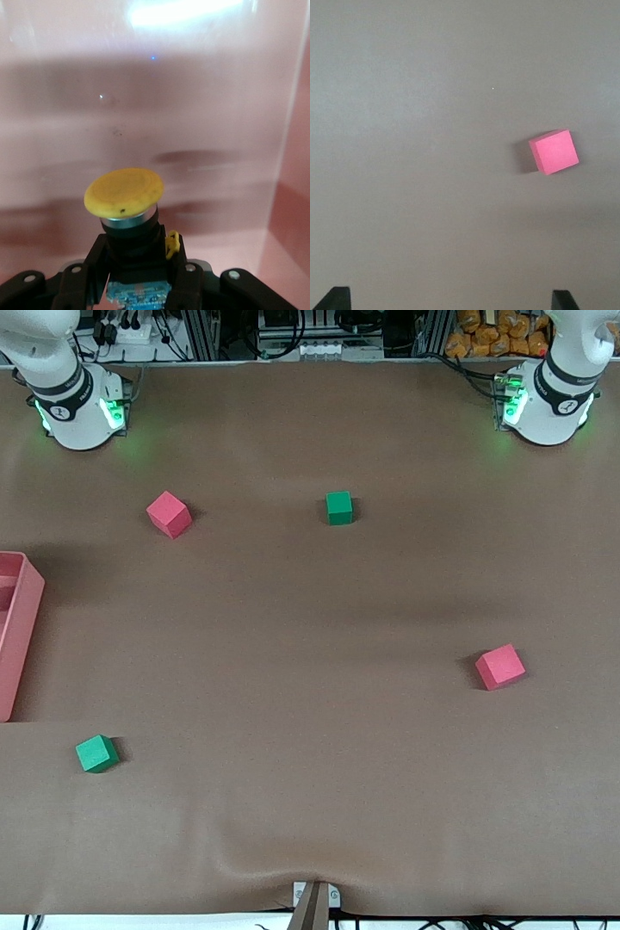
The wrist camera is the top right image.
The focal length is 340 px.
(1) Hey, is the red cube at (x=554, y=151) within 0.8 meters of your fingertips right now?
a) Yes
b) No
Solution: a
